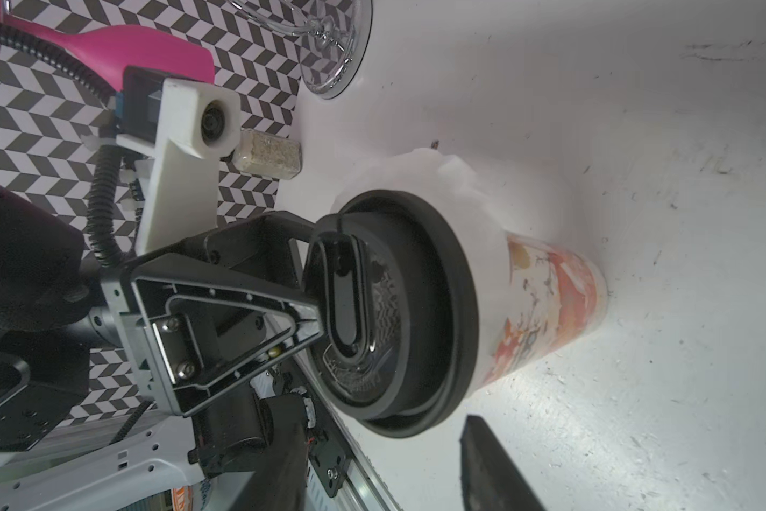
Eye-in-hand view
is it lined up with the black lid at (404, 313) within 1 centimeter or not
(yes/no)
no
remaining end effector advance to the black lid at (404, 313) in centimeters?
~2.5 centimeters
